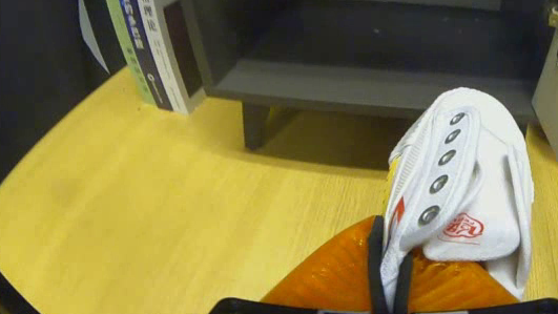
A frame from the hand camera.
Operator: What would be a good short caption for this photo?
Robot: Gripper handling a white shoe near a shelf
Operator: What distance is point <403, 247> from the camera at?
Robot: 11.0 cm.
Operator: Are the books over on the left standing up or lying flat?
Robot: Standing upright
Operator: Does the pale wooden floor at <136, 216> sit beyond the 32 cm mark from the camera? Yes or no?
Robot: Yes.
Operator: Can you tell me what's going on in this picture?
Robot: An orange-fingered gripper is at a white shoe with metal eyelets, above a light wood-look surface with a dark shelf and some books behind it.
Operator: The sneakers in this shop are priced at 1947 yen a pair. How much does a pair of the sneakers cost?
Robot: A pair costs 1947 yen.
